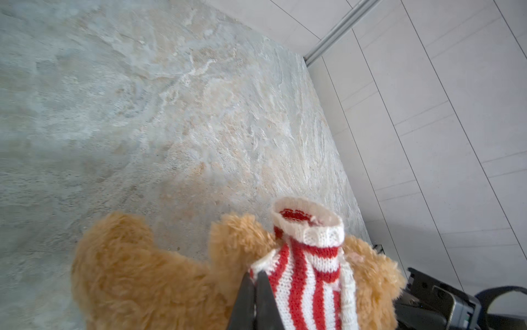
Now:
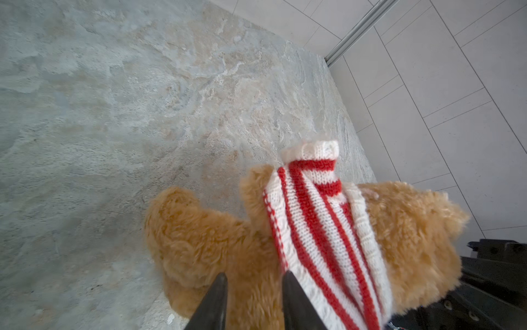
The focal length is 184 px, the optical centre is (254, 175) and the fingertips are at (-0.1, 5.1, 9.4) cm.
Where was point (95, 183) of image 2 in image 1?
[11, 217]
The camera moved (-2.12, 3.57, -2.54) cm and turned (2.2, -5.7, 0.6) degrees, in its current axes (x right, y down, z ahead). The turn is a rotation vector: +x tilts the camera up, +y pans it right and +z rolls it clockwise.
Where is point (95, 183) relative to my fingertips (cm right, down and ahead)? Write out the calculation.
Same point in image 1: (11, 217)
Lens distortion: small
Corrected for the turn = (11, 217) rotated by (-2.2, 5.7, -0.6) degrees = (54, 222)
Parallax in x = 54 − 95 = -41 px
Pixels from centre = 54 − 254 = -200 px
Depth = (focal length × move right − pixels from centre × move ahead) ÷ parallax = (184 × (-2.12) − (-200) × (-2.54)) ÷ (-41) = (-390.08 − 508) ÷ (-41) = -898.08 ÷ (-41) = 21.9 cm
Right of the camera = (x − centre x) × depth ÷ focal length = (95 − 254) × 21.9 ÷ 184 = -18.9 cm
Down from the camera = (y − centre y) × depth ÷ focal length = (183 − 175) × 21.9 ÷ 184 = 1.0 cm
From the fingertips = (right, down, depth) − fingertips = (-18.9, 1.0, 21.9) − (-0.1, 5.1, 9.4) = (-18.8, -4.1, 12.5) cm
Between the fingers? no
